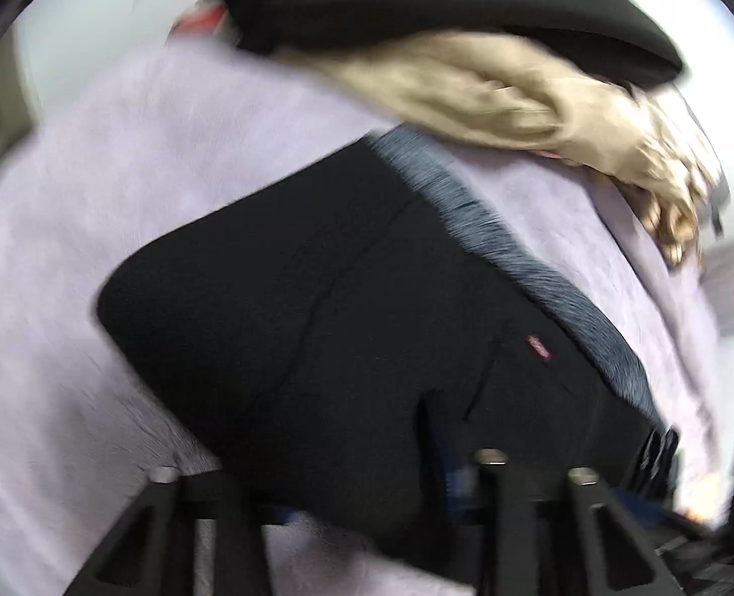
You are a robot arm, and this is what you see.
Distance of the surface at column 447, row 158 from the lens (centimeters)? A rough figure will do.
around 17 centimeters
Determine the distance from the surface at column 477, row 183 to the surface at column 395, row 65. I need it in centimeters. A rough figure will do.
around 9 centimeters
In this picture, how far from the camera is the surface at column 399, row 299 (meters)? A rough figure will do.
around 0.11 meters
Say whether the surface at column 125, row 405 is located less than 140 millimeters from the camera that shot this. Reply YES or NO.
YES
